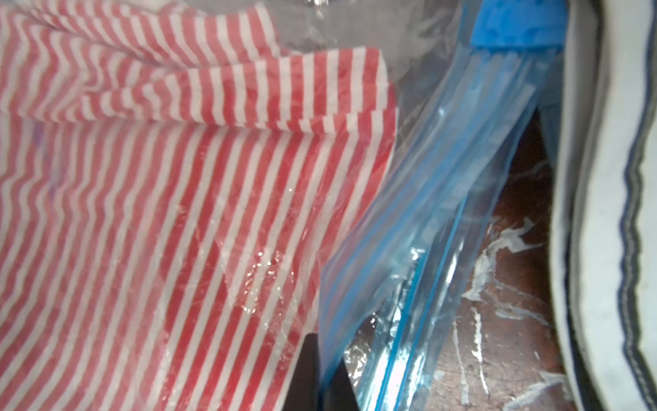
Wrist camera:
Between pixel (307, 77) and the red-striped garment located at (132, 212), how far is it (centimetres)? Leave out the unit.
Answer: 10.3
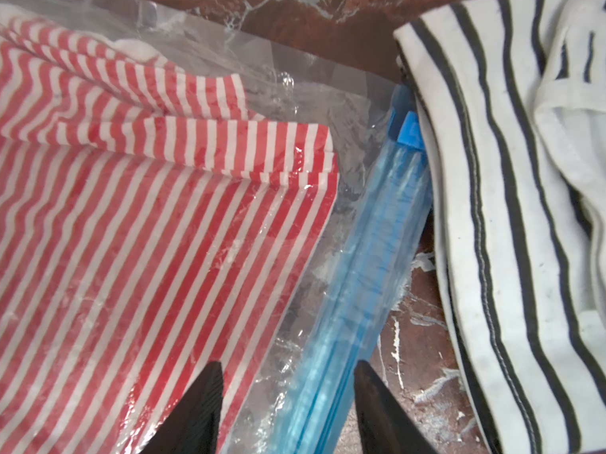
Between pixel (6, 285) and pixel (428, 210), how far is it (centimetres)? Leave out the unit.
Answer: 21.2
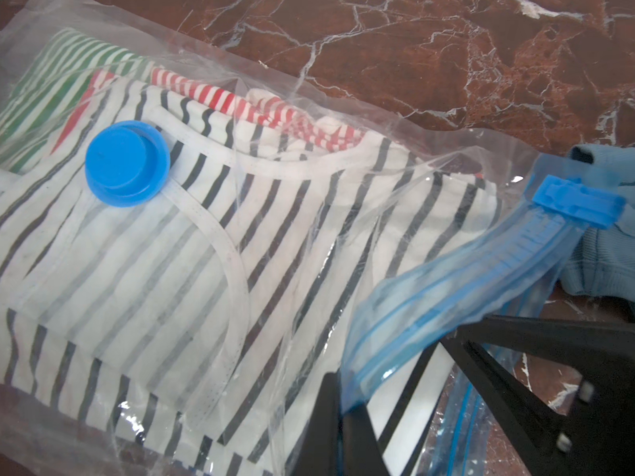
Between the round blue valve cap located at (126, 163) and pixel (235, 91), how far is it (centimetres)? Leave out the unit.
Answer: 9.7
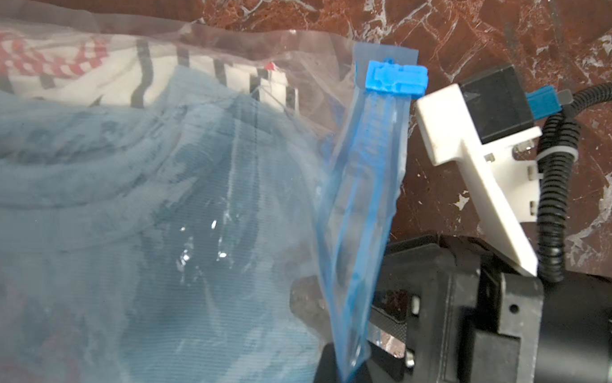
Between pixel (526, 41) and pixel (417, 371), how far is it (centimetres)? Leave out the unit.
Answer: 26.1
